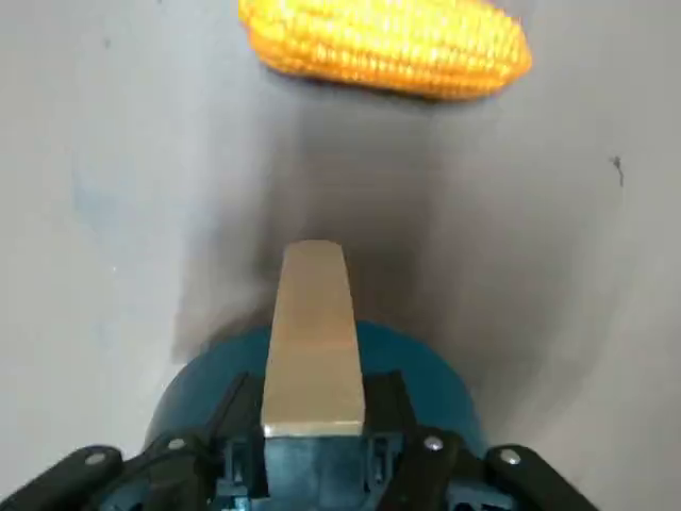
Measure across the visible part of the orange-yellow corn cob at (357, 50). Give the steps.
Real size ≈ 12.5 cm
Endpoints: (253, 50), (529, 50)
Apparent size = 529 - 253 = 276 px
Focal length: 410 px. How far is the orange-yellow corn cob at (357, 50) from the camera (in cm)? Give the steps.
Distance = focal length × real size / apparent size = 410 × 12.5 / 276 = 18.6 cm
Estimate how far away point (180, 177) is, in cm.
23.0
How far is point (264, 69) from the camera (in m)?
0.21
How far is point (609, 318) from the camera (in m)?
0.29
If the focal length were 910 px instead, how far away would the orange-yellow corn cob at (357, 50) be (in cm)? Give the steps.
Distance = focal length × real size / apparent size = 910 × 12.5 / 276 = 41.2 cm
